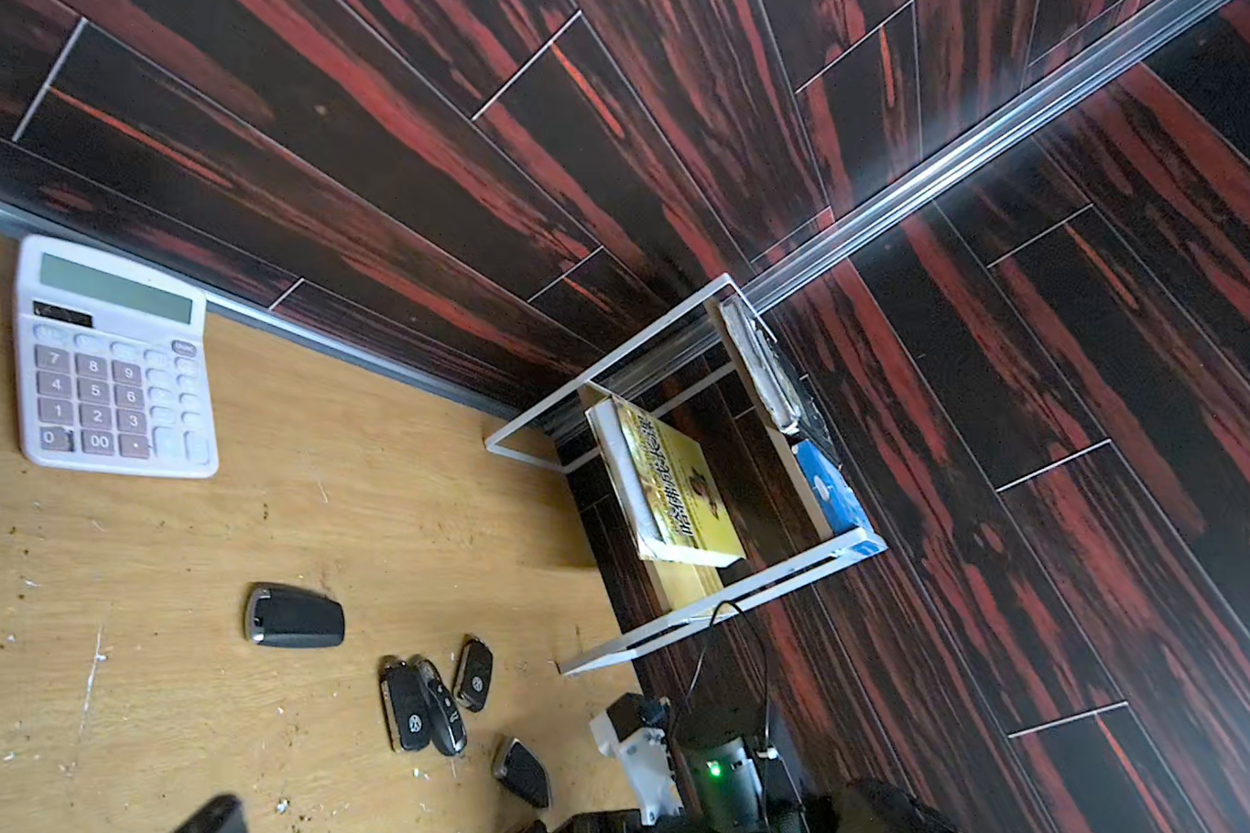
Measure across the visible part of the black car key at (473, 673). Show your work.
Actual size ≈ 6.5 cm
Endpoints: (469, 710), (478, 639)
Size in the image = √((478 - 469)² + (710 - 639)²) = 72 px
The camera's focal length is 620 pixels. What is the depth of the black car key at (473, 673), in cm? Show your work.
Depth = focal length × actual size / size in the image = 620 × 6.5 / 72 = 56.0 cm
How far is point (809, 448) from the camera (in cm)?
60.4
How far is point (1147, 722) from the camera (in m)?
0.599
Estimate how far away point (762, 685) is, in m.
0.806
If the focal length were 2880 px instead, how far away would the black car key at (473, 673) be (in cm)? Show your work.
Depth = focal length × actual size / size in the image = 2880 × 6.5 / 72 = 260.0 cm
